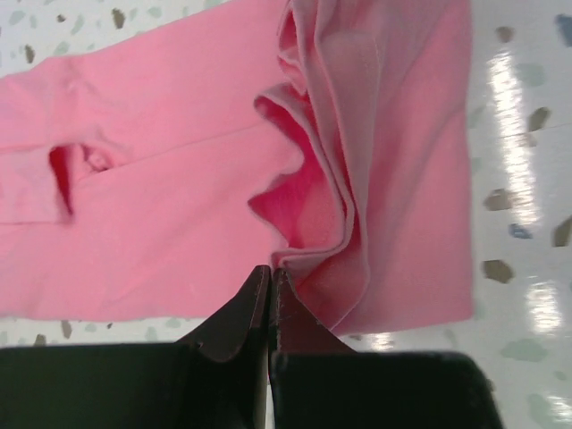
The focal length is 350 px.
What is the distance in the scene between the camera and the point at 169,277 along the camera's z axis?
0.264 metres

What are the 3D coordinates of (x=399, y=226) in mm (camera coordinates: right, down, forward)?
(63, 5, 203)

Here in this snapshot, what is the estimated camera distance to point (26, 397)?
0.031 m

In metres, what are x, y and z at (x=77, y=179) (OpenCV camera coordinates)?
(-0.172, -0.031, 0.277)

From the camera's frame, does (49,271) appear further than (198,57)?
Yes

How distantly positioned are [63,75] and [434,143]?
0.307 metres

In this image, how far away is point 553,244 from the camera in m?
0.183

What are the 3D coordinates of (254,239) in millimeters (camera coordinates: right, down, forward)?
(-26, 15, 238)

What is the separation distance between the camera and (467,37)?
0.196 meters

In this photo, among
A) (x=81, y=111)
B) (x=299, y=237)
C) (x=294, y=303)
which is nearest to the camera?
(x=294, y=303)

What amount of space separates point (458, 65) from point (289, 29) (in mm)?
110

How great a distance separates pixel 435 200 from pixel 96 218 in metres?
0.257

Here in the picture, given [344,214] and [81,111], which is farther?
[81,111]

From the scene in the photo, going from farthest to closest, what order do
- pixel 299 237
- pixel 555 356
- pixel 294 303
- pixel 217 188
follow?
pixel 217 188 → pixel 555 356 → pixel 299 237 → pixel 294 303

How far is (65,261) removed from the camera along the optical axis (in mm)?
296

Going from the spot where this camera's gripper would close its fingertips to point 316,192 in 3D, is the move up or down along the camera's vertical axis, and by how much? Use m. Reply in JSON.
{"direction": "up", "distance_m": 0.035}

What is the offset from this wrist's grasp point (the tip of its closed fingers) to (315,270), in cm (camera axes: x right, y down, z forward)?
(1.9, -0.1, 0.5)

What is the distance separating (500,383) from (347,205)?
0.144m

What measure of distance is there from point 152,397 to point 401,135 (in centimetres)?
19.4

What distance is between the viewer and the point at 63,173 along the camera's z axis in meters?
0.276

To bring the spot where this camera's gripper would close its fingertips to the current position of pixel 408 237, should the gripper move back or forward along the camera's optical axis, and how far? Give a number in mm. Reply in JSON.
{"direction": "forward", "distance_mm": 55}

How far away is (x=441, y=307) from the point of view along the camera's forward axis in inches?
7.86

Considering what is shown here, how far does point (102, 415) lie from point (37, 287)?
1.145 feet

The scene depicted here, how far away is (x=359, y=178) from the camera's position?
0.454 feet

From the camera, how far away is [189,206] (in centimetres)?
25.3

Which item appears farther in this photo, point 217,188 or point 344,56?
point 217,188

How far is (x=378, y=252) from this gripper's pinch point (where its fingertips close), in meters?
0.082
